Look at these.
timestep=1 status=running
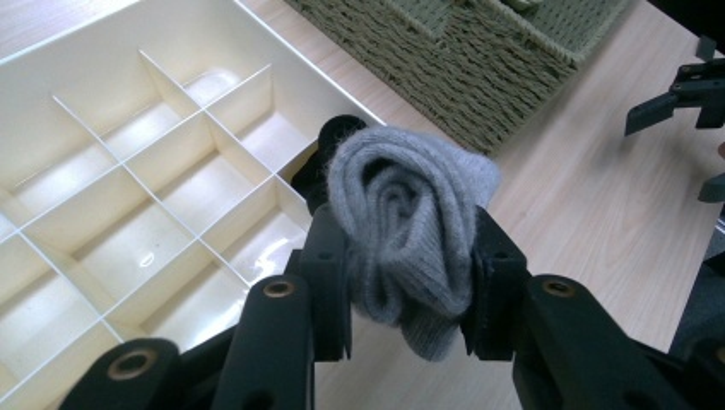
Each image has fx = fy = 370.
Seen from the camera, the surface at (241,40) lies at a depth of twenty-six centimetres.
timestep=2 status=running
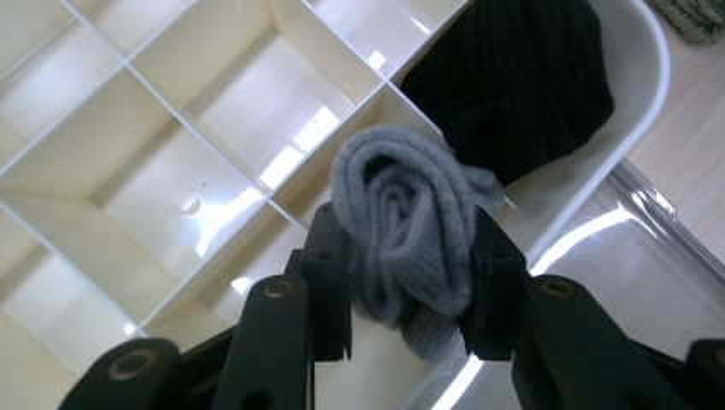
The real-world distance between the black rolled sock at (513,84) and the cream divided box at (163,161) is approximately fourteen centimetres.
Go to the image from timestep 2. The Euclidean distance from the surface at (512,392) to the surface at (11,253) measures twenty-three centimetres.
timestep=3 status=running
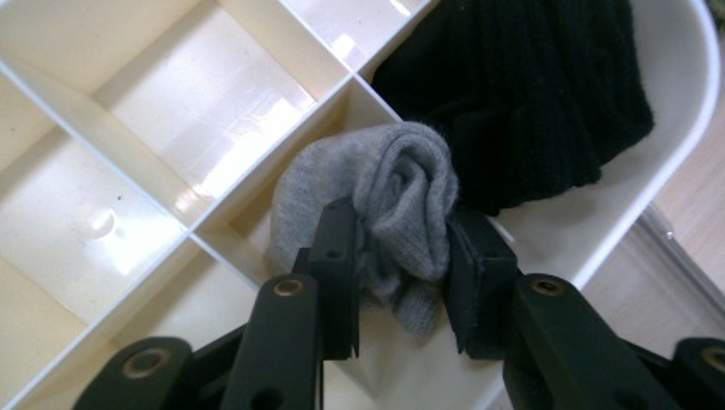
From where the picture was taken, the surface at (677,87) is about nine centimetres away.
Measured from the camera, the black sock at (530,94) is eight centimetres away.
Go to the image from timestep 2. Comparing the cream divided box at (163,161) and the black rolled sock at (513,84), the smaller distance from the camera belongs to the black rolled sock.
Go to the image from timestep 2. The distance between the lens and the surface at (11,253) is fifteen centimetres.
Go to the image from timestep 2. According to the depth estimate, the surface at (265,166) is seventeen centimetres from the camera.
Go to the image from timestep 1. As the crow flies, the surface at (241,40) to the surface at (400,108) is fourteen centimetres.
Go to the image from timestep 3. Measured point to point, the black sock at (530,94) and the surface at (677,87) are four centimetres apart.
